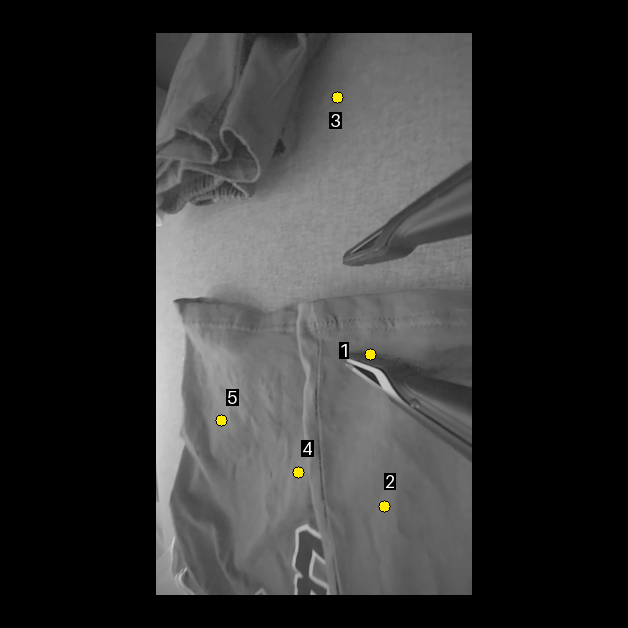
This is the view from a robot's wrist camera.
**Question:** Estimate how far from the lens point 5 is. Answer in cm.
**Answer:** 15 centimetres

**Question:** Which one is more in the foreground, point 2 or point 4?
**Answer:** point 2

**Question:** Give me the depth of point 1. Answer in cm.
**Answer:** 10 centimetres

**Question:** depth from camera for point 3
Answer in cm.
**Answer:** 12 centimetres

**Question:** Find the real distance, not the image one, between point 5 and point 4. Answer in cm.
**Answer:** 7 centimetres

